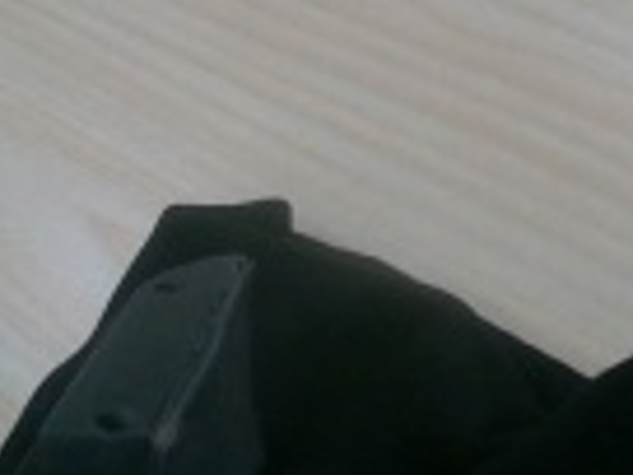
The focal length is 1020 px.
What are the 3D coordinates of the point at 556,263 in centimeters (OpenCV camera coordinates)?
(5.2, 0.6, 21.7)

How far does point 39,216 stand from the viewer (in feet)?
0.787

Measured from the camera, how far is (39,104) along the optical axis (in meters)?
0.261

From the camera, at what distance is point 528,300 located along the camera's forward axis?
213 mm

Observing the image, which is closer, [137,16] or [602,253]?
[602,253]

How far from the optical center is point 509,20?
261mm

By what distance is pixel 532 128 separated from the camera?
9.45 inches

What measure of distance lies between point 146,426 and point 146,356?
0.012m

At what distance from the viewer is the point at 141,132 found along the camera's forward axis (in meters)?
0.252

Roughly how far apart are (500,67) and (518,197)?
0.135ft

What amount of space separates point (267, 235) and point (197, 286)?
12.6 centimetres

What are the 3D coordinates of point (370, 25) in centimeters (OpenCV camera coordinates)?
(1.4, -5.5, 26.6)

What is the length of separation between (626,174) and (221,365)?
16.5 centimetres

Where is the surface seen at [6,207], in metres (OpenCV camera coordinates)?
(-0.072, -0.007, 0.243)

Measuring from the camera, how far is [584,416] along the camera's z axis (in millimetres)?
187

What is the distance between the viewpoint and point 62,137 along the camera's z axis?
253mm

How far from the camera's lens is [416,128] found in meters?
0.244

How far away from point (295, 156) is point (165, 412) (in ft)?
0.560
